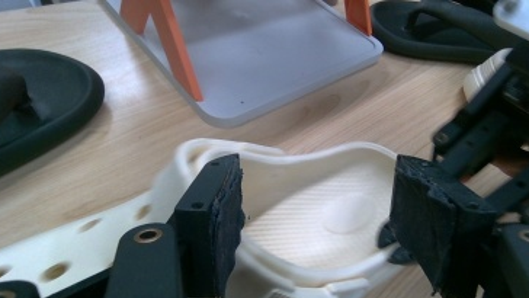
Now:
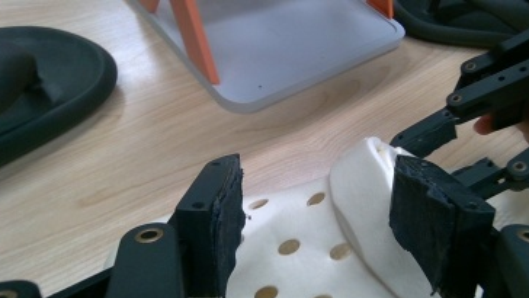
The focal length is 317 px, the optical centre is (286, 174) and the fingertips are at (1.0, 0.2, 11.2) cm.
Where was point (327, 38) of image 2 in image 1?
[308, 55]
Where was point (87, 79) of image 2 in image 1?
[75, 97]
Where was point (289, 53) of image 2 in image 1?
[272, 70]
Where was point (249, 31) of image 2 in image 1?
[232, 50]
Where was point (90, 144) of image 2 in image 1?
[78, 159]
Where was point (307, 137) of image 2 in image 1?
[287, 150]
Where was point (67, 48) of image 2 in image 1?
[56, 69]
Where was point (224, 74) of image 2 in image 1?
[207, 91]
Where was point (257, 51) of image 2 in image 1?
[240, 69]
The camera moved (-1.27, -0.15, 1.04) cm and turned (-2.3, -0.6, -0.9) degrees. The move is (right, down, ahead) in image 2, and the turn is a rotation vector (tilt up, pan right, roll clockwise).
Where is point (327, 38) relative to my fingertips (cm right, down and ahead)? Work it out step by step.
Same point in image 1: (308, 55)
Lens distortion: small
With the camera's turn undone = (308, 55) rotated by (2.3, 0.6, 0.9) degrees = (314, 41)
Parallax in x = 314 − 327 = -13 px
Pixels from centre = 314 − 286 = 28 px
Depth = (focal length × move right − pixels from centre × move ahead) ÷ parallax = (317 × (-1.27) − 28 × 1.04) ÷ (-13) = (-402.59 − 29.12) ÷ (-13) = -431.71 ÷ (-13) = 33.2 cm
Right of the camera ≈ 4.4 cm
Down from the camera ≈ -14.4 cm
From the fingertips = (right, down, depth) − fingertips = (4.4, -14.4, 33.2) − (1.0, 0.2, 11.2) = (3.4, -14.6, 22.0) cm
Would closing now pinch that exact spot? no
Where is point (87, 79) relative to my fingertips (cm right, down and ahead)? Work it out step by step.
Same point in image 1: (75, 97)
Lens distortion: small
With the camera's turn undone = (75, 97) rotated by (2.3, 0.6, 0.9) degrees = (79, 81)
Parallax in x = 79 − 87 = -8 px, too small to triangulate
Depth ≈ 22.3 cm
Right of the camera ≈ -14.1 cm
Down from the camera ≈ -6.8 cm
From the fingertips = (right, down, depth) − fingertips = (-14.1, -6.8, 22.3) − (1.0, 0.2, 11.2) = (-15.1, -7.0, 11.1) cm
Would closing now pinch that exact spot? no
